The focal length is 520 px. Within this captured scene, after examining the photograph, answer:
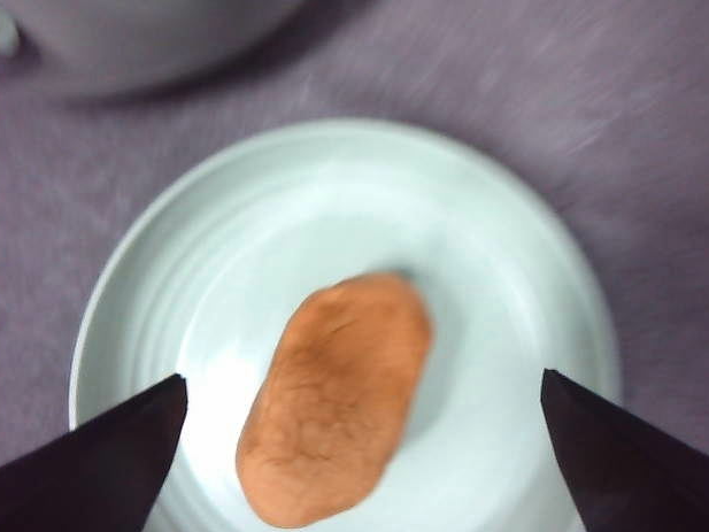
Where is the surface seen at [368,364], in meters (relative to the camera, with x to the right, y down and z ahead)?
(0.004, 0.031, 0.160)

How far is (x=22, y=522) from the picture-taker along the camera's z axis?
0.224ft

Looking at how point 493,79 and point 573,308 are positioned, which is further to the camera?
point 493,79

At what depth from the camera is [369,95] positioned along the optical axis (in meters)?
0.229

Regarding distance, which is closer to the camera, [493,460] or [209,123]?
[493,460]

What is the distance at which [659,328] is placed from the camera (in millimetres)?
211

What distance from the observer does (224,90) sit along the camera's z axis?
233 millimetres

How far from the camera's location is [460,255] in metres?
0.212

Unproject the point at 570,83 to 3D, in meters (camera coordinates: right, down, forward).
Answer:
(0.093, -0.079, 0.223)

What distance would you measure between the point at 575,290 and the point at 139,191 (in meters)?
0.186

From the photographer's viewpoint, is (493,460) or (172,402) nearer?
(172,402)

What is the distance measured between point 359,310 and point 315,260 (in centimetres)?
5.8

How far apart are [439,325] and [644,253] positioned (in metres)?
0.090

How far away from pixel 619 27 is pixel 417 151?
0.361 feet

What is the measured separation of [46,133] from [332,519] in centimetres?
20.7

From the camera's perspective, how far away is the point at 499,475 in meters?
0.202

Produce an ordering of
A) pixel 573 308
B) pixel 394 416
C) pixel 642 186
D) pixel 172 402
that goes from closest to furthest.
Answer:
pixel 172 402 → pixel 394 416 → pixel 573 308 → pixel 642 186

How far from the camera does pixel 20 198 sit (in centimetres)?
23.5

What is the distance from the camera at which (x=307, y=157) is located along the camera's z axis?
0.682 ft

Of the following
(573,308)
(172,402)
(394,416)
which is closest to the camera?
(172,402)

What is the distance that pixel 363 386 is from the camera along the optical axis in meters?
0.160

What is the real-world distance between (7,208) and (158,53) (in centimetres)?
11.0

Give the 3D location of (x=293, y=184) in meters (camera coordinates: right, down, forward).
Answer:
(-0.025, -0.033, 0.212)
